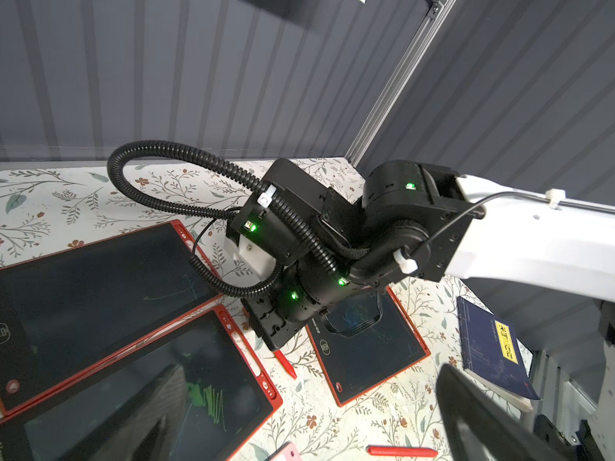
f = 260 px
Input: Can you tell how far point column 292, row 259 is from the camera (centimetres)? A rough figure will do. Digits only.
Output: 20
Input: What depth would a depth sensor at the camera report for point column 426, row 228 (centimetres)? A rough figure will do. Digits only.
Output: 16
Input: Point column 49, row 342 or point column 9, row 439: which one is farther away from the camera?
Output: point column 49, row 342
